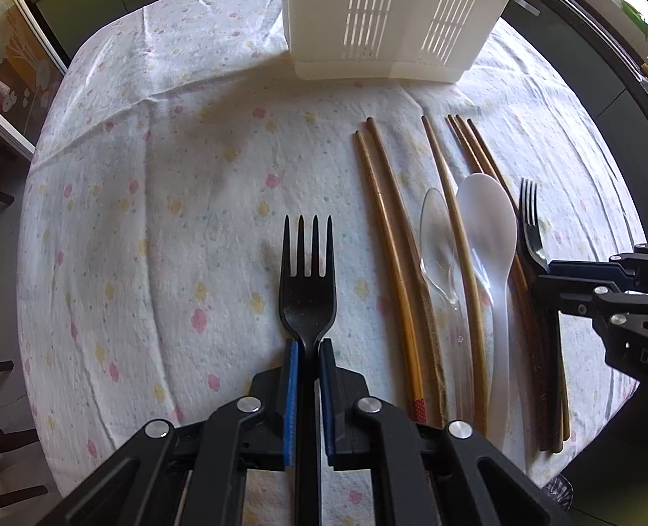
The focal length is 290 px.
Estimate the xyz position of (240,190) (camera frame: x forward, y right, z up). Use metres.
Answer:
(0.144, -0.043, 0.038)

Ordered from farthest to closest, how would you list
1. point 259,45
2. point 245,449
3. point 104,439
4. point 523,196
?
point 259,45 > point 523,196 > point 104,439 > point 245,449

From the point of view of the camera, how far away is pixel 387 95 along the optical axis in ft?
0.56

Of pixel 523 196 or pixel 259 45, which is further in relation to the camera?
pixel 259 45

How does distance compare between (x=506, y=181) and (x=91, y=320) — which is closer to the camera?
(x=91, y=320)

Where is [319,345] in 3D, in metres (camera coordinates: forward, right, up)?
(0.121, -0.002, -0.035)

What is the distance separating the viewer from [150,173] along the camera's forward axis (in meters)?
0.14

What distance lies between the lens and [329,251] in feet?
0.45

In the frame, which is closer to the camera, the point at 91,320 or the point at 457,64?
the point at 91,320

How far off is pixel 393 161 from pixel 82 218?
0.628ft

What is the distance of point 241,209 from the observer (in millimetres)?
142

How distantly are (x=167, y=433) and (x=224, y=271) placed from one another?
85mm

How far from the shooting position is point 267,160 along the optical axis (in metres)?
0.15

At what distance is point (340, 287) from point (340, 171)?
62mm

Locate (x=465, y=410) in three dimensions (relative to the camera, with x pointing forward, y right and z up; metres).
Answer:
(0.123, 0.074, -0.074)

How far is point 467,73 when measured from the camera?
7.53 inches

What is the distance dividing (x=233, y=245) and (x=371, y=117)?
113 millimetres

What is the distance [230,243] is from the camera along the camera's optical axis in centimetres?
13.7

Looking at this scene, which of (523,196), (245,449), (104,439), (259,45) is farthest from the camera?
(259,45)

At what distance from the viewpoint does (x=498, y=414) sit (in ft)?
0.41

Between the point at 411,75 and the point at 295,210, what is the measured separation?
5.49 inches

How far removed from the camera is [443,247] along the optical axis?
145 mm
